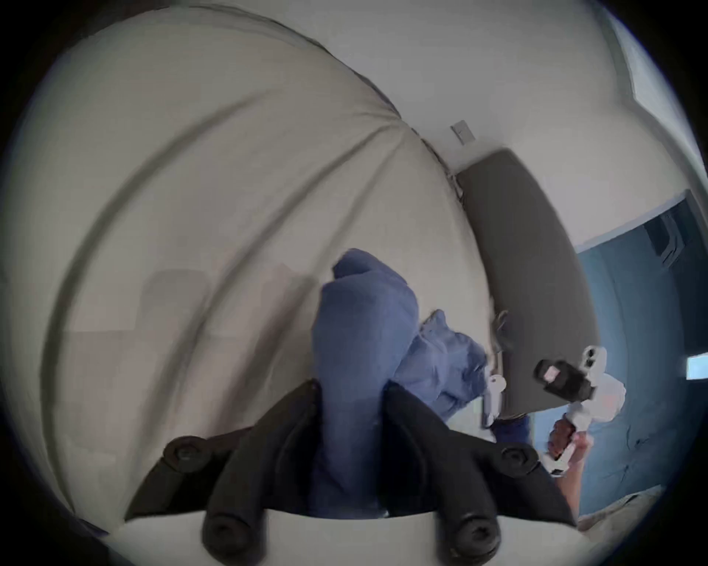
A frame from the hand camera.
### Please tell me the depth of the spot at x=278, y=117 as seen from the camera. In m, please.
It's about 0.241 meters away.

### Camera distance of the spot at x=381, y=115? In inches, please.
Estimated at 24.8 inches.

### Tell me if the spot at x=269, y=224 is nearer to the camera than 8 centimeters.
No.

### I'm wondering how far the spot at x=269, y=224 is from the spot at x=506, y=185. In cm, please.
Somewhere around 137.0 centimeters.

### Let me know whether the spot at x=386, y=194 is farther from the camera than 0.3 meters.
Yes.

